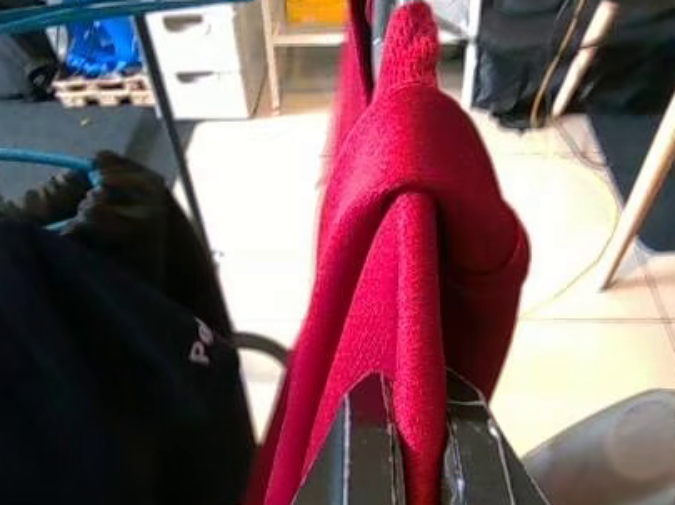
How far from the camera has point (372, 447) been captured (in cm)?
7.6

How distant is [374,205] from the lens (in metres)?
0.104

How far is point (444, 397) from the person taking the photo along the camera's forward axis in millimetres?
82

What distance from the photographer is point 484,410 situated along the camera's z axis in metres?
0.082

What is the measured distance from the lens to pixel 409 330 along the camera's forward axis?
0.088 m

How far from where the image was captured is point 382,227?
102 millimetres

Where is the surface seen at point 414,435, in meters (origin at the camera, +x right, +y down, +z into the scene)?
(0.009, 0.022, 0.078)

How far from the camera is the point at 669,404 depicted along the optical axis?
0.411 m

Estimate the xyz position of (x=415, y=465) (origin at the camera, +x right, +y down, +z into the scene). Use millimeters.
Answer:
(9, 25, 76)

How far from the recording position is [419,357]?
0.278 ft

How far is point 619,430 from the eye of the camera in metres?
0.438
